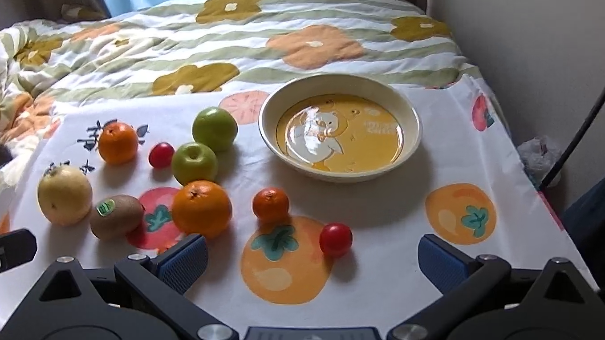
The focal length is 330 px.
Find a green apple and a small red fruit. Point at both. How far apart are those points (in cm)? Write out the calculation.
Green apple: pixel (213, 126), depth: about 38.2 cm
Small red fruit: pixel (334, 239), depth: about 29.8 cm
Gap across the image: about 17.7 cm
Depth gap = 38.2 - 29.8 = 8.4 cm
Total distance = sqrt(gap across the image^2 + depth gap^2) = sqrt(17.7^2 + 8.4^2) = 19.6 cm
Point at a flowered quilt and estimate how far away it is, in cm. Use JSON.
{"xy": [38, 70], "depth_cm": 88.7}
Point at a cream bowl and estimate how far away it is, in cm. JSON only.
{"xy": [325, 84], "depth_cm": 47.3}
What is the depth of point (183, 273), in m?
0.102
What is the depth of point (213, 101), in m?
0.485
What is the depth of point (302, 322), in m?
0.263
